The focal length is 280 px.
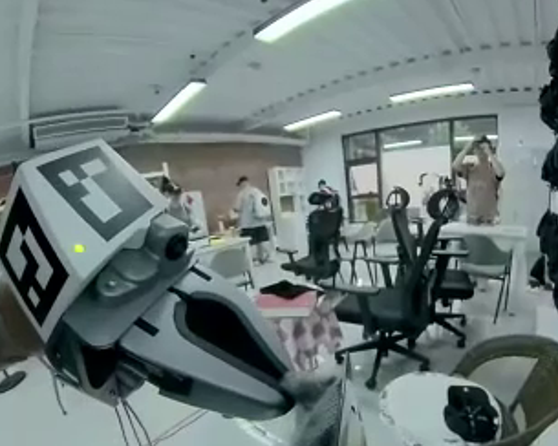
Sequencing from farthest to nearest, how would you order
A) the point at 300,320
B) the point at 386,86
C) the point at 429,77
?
the point at 386,86 > the point at 429,77 > the point at 300,320

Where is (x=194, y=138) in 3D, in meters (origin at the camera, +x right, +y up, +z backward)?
(-1.362, 1.393, -4.729)

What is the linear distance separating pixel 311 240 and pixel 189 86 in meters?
1.979

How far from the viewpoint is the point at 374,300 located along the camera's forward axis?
1529mm

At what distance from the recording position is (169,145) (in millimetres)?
4607

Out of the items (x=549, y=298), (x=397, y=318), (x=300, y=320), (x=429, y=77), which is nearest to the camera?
(x=300, y=320)

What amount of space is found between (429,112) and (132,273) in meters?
5.228

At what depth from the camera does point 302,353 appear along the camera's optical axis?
108.9 cm

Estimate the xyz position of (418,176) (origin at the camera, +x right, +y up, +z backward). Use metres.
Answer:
(2.298, 0.906, -4.478)

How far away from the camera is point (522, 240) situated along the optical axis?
1704mm

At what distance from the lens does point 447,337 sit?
66.22 inches

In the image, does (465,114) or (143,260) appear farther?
(465,114)

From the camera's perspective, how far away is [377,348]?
1525mm

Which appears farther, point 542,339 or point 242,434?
point 242,434

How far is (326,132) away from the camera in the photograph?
5.484m

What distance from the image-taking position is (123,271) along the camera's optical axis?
0.147 metres

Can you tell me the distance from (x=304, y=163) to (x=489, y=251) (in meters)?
4.375

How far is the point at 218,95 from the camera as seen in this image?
403.5 cm

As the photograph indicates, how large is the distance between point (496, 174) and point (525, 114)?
2319 mm

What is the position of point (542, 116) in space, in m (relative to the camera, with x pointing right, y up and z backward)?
(1.644, 0.871, -1.383)

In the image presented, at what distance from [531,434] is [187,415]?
5.640 feet

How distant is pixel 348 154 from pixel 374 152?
504 millimetres

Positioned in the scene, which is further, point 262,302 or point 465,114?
point 465,114
